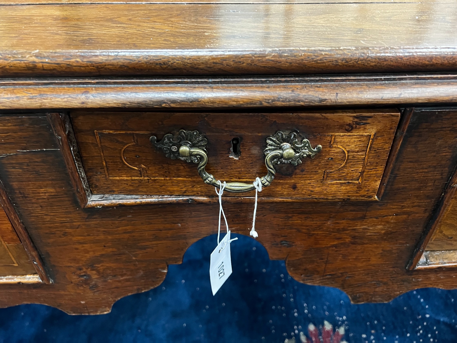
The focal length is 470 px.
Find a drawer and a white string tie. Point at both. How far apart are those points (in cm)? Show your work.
Drawer: pixel (164, 175), depth ≈ 37.5 cm
White string tie: pixel (223, 214), depth ≈ 39.5 cm
Gap in the image plane ≈ 5.8 cm
Depth gap = 39.5 - 37.5 = 2.0 cm
Straight-line distance = √(gap in the image plane² + depth gap²) = √(5.8² + 2.0²) = 6.1 cm
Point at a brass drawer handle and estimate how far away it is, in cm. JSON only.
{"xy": [273, 154], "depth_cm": 34.7}
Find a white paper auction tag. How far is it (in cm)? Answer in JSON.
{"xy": [220, 264], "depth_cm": 41.6}
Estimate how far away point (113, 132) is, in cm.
34.9
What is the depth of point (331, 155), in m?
0.360
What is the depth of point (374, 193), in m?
0.384
